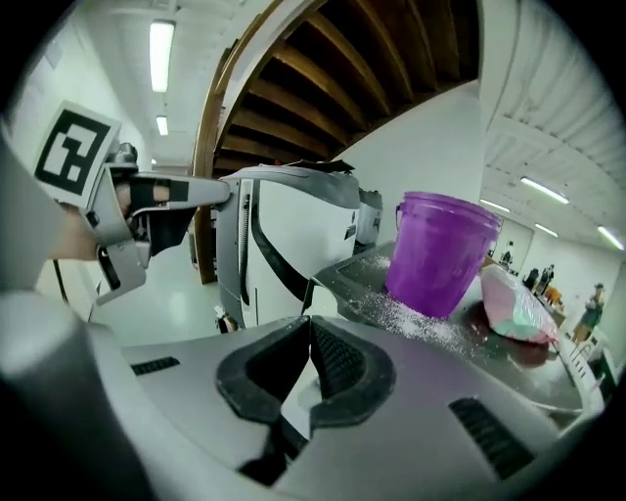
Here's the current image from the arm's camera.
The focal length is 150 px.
### Say which is nearer to the lens: the surface at column 367, row 239 or the surface at column 288, row 308.
surface at column 288, row 308

### Tell me how far it is between the surface at column 288, row 308 and the surface at column 421, row 250. Measure in millimeters. Number only.
488

### What's the camera's distance to the surface at column 355, row 133 in millimeters? Number only.
1362

### Depth-wise, the surface at column 421, row 250 or the surface at column 343, row 332: which comes first?
surface at column 343, row 332

### I want to know how far the surface at column 342, row 277 is from the surface at column 343, row 332. Measure in millimeters. Number only.
181

